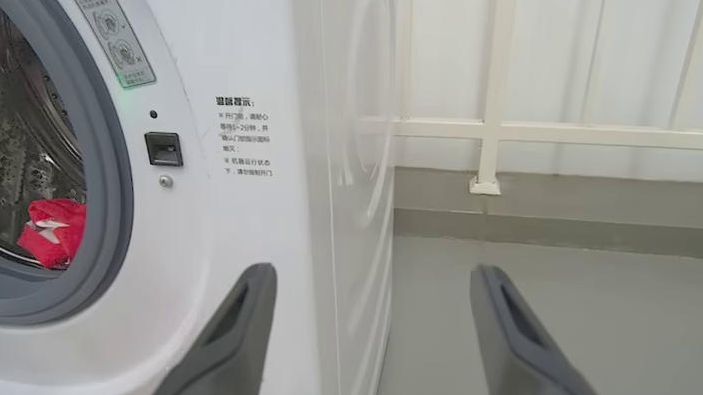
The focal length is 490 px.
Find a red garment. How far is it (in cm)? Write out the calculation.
Position in the image: (58, 215)
Edge pixels: (41, 263), (64, 198)
Span in pixels = sqrt((64 - 41)^2 + (263 - 198)^2) = 69 px
Real span ≈ 6.8 cm
Depth = focal length * real span / span in pixels = 490 * 6.8 / 69 = 48.3 cm
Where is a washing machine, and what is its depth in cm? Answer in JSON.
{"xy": [44, 17], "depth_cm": 28.3}
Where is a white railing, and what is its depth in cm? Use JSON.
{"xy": [490, 130], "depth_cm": 116.0}
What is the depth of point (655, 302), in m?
0.924
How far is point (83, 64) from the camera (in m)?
0.295
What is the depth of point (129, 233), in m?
0.351
